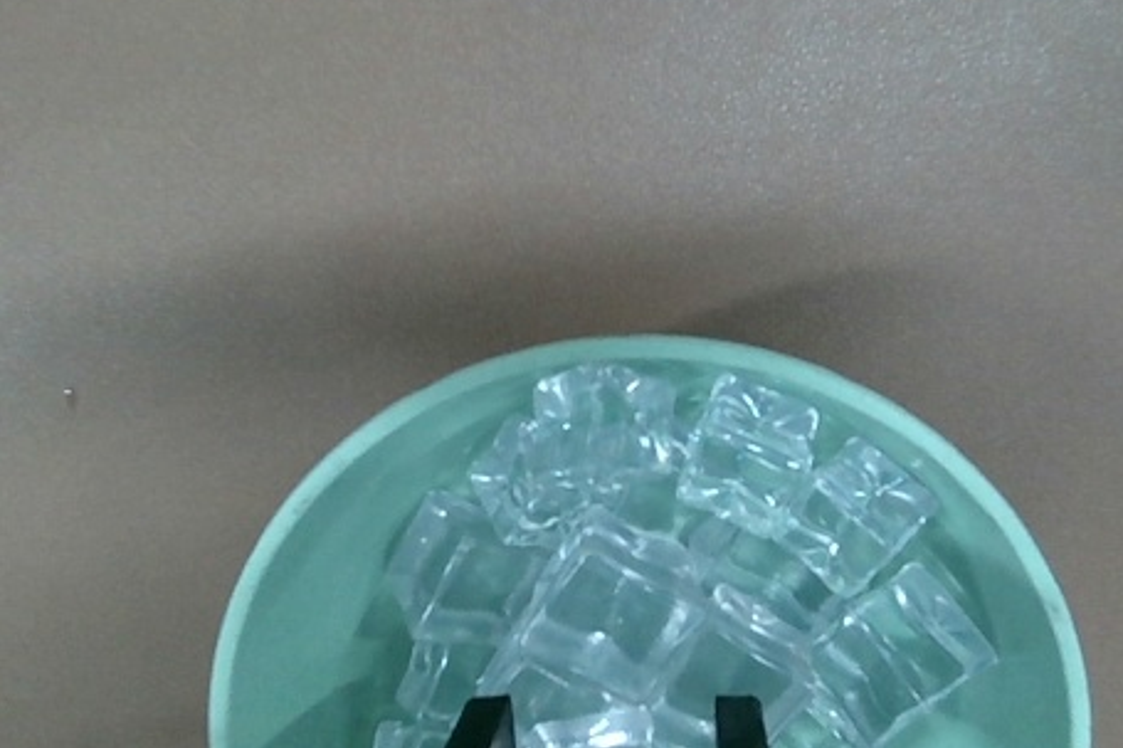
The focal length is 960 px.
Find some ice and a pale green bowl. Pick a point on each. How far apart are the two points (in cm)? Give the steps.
Ice: at (749, 460), depth ~ 16.3 cm
Pale green bowl: at (309, 657), depth ~ 16.3 cm
Offset across the image ~ 8.2 cm
Depth offset = 16.3 - 16.3 = 0.0 cm
Total distance = sqrt(offset across the image**2 + depth offset**2) = sqrt(8.2**2 + 0.0**2) = 8.2 cm
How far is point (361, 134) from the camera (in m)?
0.178
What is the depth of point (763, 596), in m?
0.170
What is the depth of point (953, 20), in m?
0.170
